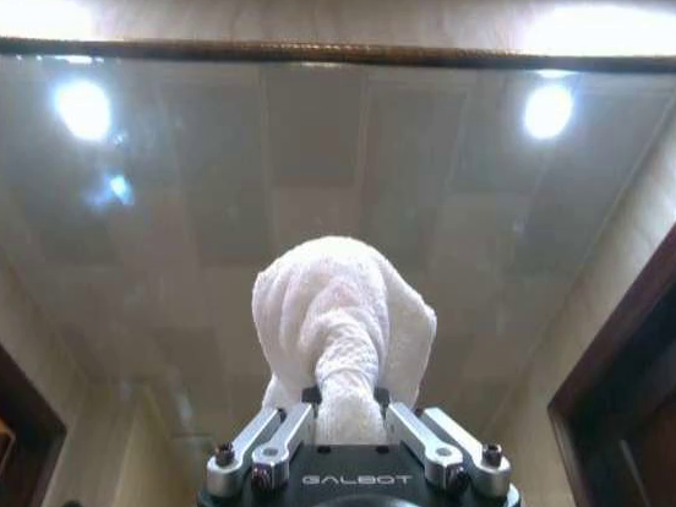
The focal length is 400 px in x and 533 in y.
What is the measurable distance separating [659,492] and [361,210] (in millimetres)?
1204

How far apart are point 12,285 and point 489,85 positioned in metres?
1.732

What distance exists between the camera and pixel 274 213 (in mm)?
1327

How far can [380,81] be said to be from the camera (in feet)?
3.597

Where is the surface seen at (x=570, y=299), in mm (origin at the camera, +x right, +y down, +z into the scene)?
(923, 138, 1607)

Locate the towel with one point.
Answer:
[342, 326]

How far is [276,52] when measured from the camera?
2.458ft

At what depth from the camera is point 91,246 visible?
1.383 m

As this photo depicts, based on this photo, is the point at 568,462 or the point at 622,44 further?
the point at 568,462

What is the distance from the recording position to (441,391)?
6.529ft

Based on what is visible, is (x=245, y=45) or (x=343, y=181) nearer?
(x=245, y=45)

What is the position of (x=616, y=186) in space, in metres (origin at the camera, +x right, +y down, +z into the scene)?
(0.901, -0.161, 1.317)

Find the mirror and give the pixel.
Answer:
(320,190)

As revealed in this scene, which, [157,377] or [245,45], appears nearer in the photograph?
[245,45]

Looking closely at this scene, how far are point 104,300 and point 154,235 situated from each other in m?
0.392

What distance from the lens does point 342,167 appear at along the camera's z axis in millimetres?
1233

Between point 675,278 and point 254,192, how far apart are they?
1.248 meters

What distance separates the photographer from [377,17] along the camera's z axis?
0.870 meters

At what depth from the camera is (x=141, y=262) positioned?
143.5 cm
